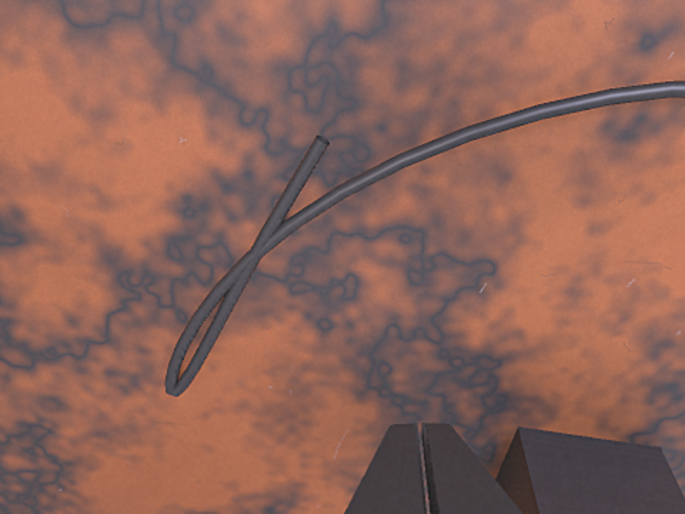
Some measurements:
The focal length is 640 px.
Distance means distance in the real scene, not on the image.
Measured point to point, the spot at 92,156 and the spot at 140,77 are 2.9 cm apart.
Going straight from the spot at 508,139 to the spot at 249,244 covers 8.3 cm.
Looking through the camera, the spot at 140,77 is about 17.2 cm away.
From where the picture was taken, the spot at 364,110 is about 17.4 cm away.
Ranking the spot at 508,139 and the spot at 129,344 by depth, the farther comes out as the spot at 129,344.
